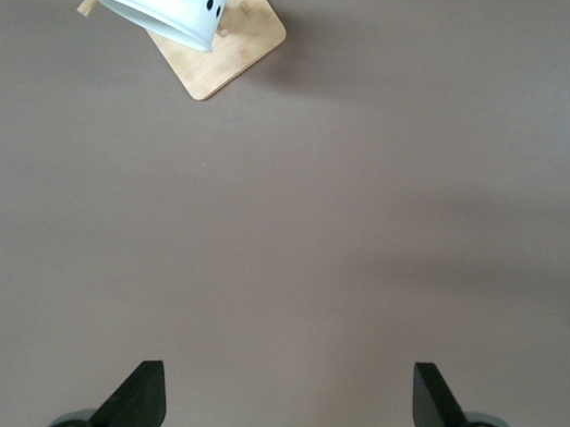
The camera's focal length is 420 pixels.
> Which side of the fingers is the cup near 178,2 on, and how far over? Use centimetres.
9.2 to the left
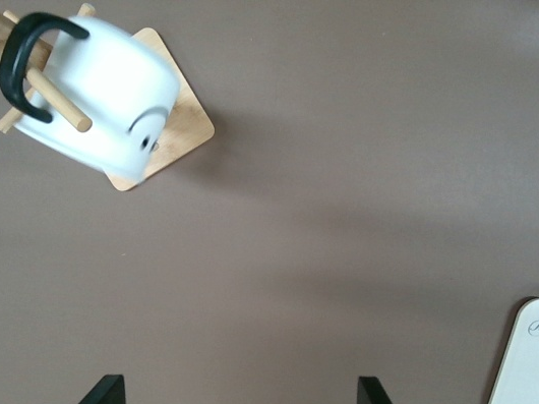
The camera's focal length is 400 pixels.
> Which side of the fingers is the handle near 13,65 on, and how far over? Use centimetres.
13.2 to the left
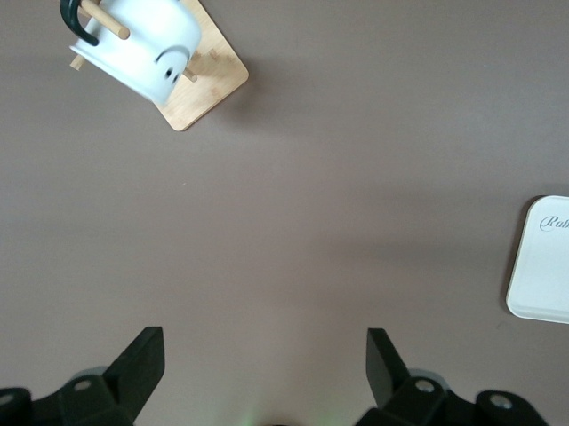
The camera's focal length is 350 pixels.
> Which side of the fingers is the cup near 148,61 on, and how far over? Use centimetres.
11.3 to the left
